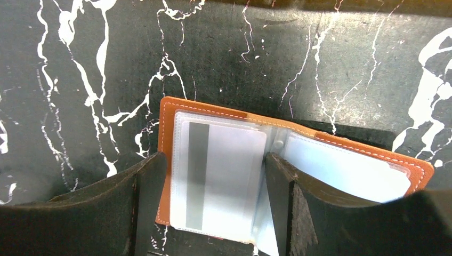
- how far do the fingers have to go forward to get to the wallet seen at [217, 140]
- 0.7 centimetres
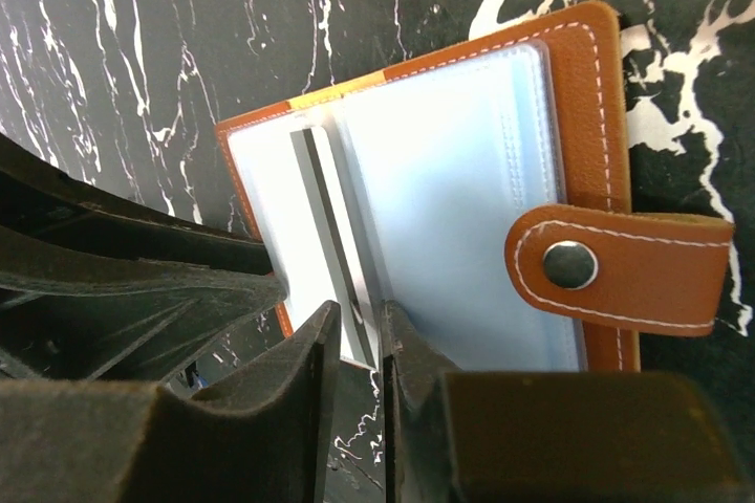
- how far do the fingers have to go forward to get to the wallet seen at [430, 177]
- 0.8 centimetres
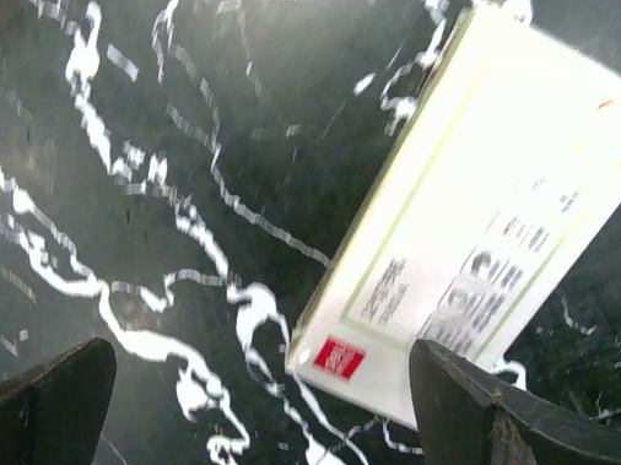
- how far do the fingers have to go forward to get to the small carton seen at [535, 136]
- 2.7 centimetres
